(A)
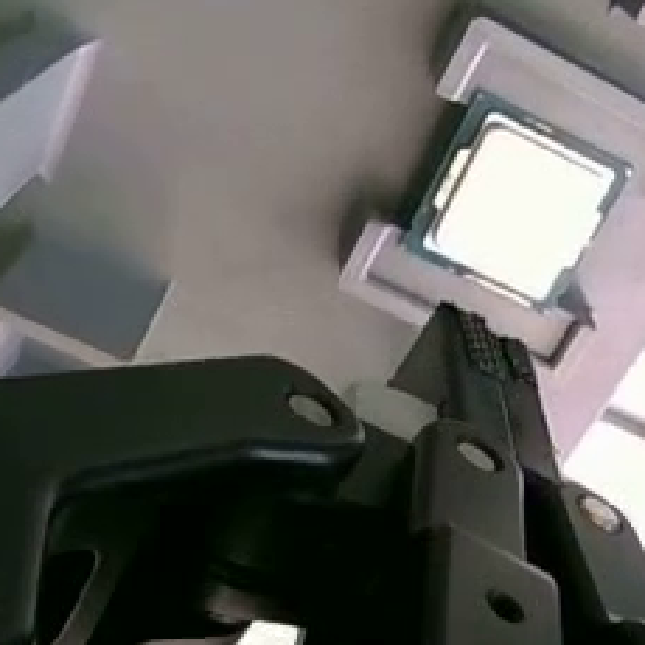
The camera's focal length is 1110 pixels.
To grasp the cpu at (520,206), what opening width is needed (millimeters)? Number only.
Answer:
35
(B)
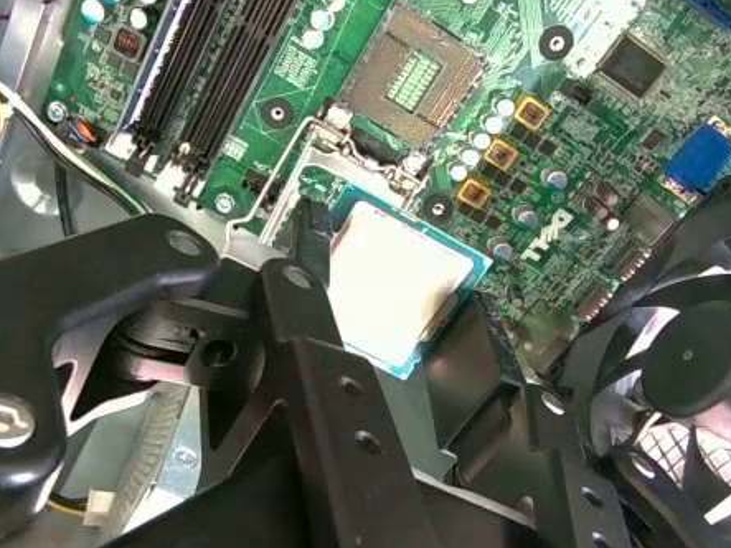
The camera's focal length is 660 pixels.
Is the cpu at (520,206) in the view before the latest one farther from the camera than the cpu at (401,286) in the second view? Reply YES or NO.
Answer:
YES
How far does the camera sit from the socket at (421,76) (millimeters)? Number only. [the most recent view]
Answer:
241
